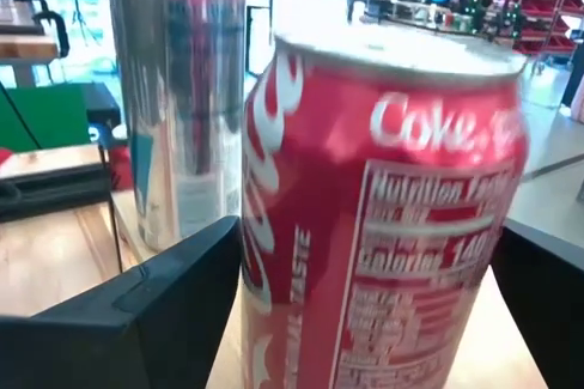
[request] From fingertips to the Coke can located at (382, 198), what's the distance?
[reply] approx 4.7 centimetres
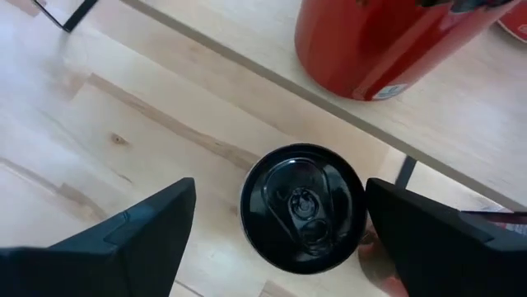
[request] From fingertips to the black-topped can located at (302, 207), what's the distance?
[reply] approx 1.1 centimetres
